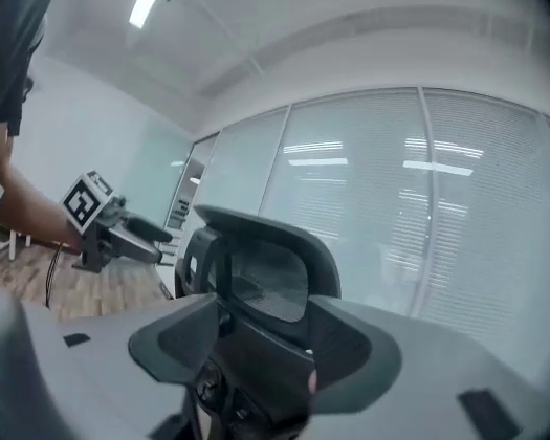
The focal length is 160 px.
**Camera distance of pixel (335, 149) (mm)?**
959 mm or so.

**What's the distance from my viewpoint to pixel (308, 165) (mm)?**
Looks like 1041 mm.

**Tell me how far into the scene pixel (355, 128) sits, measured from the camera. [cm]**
It's 91.1 cm away.

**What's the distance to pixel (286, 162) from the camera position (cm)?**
It's about 114.7 cm away.

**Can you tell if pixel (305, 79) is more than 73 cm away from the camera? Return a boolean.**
True

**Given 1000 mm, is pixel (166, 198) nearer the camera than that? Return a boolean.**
False

